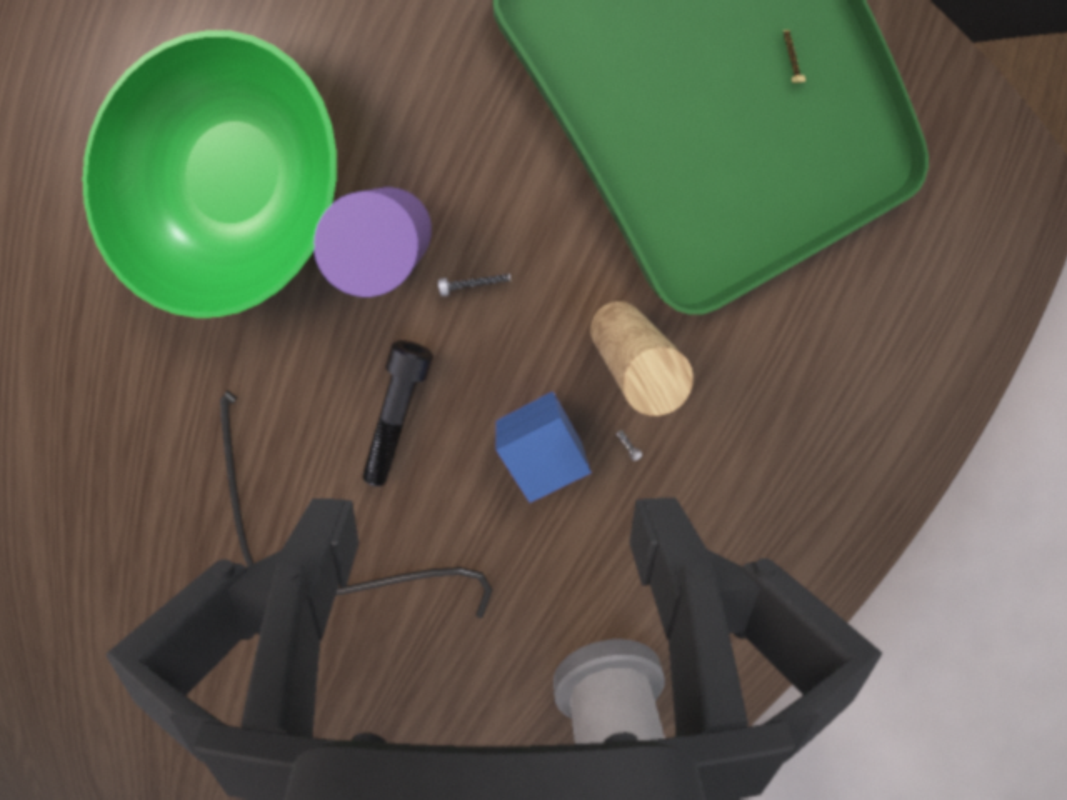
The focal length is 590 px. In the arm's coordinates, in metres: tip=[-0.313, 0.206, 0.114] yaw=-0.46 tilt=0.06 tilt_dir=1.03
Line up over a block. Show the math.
Block: pixel (541, 447)
Spot straight below the gripper: (491, 316)
Offset right in the image ≈ 0.027 m
Offset up in the image ≈ -0.063 m
Image right, in the arm's axes = (cos(yaw), sin(yaw)) = (cos(-0.46), sin(-0.46)) = (0.896, -0.444)
Image up, in the arm's axes = (-sin(yaw), cos(yaw)) = (0.444, 0.896)
Move = offset right * image right + offset up * image up = 0.027 * (0.896, -0.444) + (-0.063) * (0.444, 0.896) = (-0.004, -0.068) m
Target = tip + move = (-0.313, 0.206) + (-0.004, -0.068) = (-0.317, 0.138) m
Length of the move = sqrt((-0.004)^2 + (-0.068)^2) = 0.068 m
Already lined up (within 0.02 m)? 0.068 >= 0.02, so no
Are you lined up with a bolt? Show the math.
Bolt: pixel (470, 282)
Spot straight below the gripper: (491, 316)
Offset right in the image ≈ -0.012 m
Offset up in the image ≈ 0.021 m
Image right, in the arm's axes = (cos(yaw), sin(yaw)) = (cos(-0.46), sin(-0.46)) = (0.896, -0.444)
Image up, in the arm's axes = (-sin(yaw), cos(yaw)) = (0.444, 0.896)
Move = offset right * image right + offset up * image up = -0.012 * (0.896, -0.444) + 0.021 * (0.444, 0.896) = (-0.001, 0.024) m
Target = tip + move = (-0.313, 0.206) + (-0.001, 0.024) = (-0.314, 0.230) m
Length of the move = sqrt((-0.001)^2 + 0.024^2) = 0.024 m
Lined up (within 0.02 m)? 0.024 >= 0.02, so no
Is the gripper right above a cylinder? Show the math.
Cylinder: pixel (641, 359)
Spot straight below the gripper: (491, 316)
Offset right in the image ≈ 0.064 m
Offset up in the image ≈ 0.004 m
Image right, in the arm's axes = (cos(yaw), sin(yaw)) = (cos(-0.46), sin(-0.46)) = (0.896, -0.444)
Image up, in the arm's axes = (-sin(yaw), cos(yaw)) = (0.444, 0.896)
Move = offset right * image right + offset up * image up = 0.064 * (0.896, -0.444) + 0.004 * (0.444, 0.896) = (0.059, -0.025) m
Target = tip + move = (-0.313, 0.206) + (0.059, -0.025) = (-0.254, 0.181) m
Length of the move = sqrt(0.059^2 + (-0.025)^2) = 0.064 m
Lined up (within 0.02 m)? 0.064 >= 0.02, so no
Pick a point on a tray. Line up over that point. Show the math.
Tray: pixel (724, 129)
Spot straight below the gripper: (491, 316)
Offset right in the image ≈ 0.130 m
Offset up in the image ≈ 0.111 m
Image right, in the arm's axes = (cos(yaw), sin(yaw)) = (cos(-0.46), sin(-0.46)) = (0.896, -0.444)
Image up, in the arm's axes = (-sin(yaw), cos(yaw)) = (0.444, 0.896)
Move = offset right * image right + offset up * image up = 0.130 * (0.896, -0.444) + 0.111 * (0.444, 0.896) = (0.166, 0.042) m
Target = tip + move = (-0.313, 0.206) + (0.166, 0.042) = (-0.147, 0.248) m
Length of the move = sqrt(0.166^2 + 0.042^2) = 0.171 m
Already lined up (within 0.02 m)? 0.171 >= 0.02, so no
